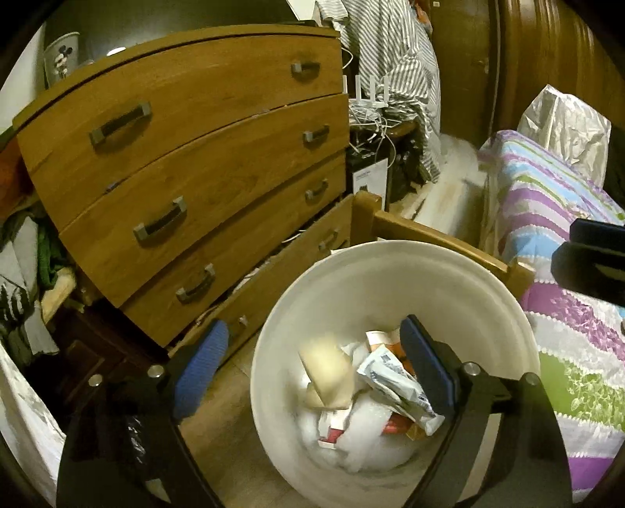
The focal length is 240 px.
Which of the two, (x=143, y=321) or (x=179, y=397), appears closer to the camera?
(x=179, y=397)

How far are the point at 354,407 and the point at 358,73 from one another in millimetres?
1368

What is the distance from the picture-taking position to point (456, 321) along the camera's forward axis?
0.776 ft

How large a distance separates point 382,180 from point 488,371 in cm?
90.3

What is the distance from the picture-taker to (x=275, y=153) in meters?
0.508

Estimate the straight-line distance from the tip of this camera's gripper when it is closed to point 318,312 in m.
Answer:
0.117

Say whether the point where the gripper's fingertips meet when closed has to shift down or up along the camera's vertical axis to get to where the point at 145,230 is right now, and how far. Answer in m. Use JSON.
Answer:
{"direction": "up", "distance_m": 0.081}

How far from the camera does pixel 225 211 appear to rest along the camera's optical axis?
46.6cm

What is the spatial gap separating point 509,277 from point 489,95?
2.509m

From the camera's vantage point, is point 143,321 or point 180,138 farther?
point 143,321

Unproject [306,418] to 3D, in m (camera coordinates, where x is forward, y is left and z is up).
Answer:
(0.244, 0.010, -0.194)

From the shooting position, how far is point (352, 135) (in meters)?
0.823

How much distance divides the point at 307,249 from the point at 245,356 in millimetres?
416

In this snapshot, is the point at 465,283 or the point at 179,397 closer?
the point at 179,397

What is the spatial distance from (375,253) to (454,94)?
2509mm

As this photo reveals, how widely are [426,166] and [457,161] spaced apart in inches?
28.31

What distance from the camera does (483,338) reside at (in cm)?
19.9

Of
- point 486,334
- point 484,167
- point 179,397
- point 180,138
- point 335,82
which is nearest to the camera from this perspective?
point 179,397

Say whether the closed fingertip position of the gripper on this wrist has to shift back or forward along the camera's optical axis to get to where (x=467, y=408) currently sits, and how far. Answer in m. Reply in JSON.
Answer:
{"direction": "back", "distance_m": 0.080}

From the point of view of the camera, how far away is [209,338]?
0.307 feet

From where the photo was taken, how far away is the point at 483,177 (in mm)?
1399

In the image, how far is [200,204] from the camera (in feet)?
1.348

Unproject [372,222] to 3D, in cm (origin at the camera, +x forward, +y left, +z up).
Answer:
(29.9, -7.4, 4.6)

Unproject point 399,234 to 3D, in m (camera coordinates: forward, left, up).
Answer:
(0.286, -0.106, 0.031)

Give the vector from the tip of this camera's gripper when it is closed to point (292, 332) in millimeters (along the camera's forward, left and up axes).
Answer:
(85, 20, -34)

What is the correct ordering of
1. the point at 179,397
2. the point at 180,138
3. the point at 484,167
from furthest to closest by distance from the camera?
the point at 484,167
the point at 180,138
the point at 179,397

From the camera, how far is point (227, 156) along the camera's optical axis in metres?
0.413
